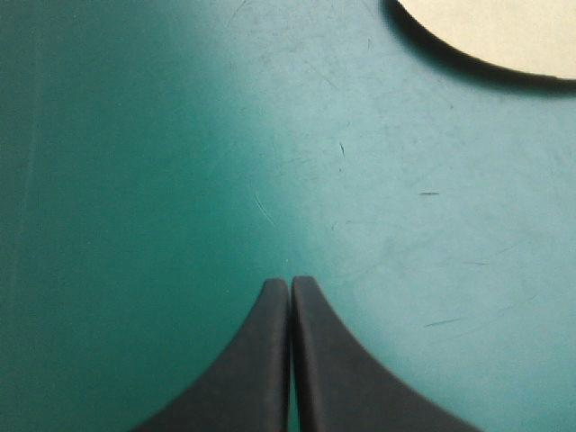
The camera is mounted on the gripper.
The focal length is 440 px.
Query: how much left or right till im lined up with the box at (504, 37)
Roughly is fine.
Result: right: 12 cm
Query: wrist camera vertical offset from the gripper's centerline to the box at (504, 37)
Roughly is fine.
Result: up: 7 cm
Query: I need the approach-axis distance from the fingertips to the box at (504, 37). Roughly is fine.
Result: about 16 cm
